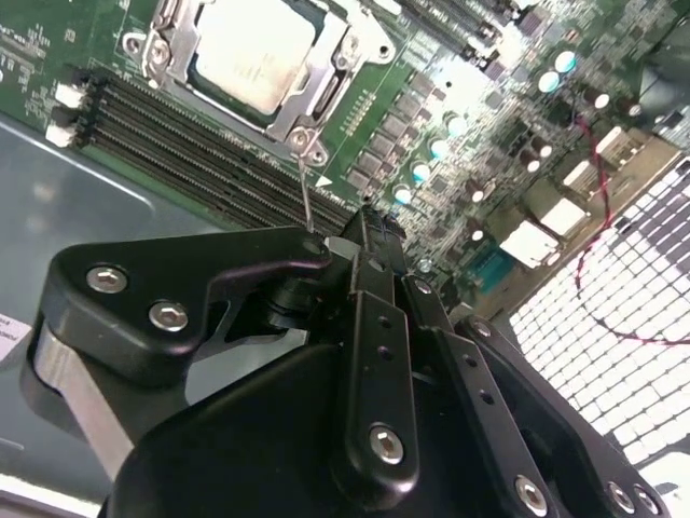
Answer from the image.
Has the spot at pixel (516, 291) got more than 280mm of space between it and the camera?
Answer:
nope
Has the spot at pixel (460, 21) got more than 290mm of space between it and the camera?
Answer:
nope
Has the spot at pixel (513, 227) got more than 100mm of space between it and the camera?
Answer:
yep
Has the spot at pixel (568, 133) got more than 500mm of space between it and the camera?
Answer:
nope
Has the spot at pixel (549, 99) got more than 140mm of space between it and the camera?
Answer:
yep
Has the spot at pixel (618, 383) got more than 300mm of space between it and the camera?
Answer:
nope
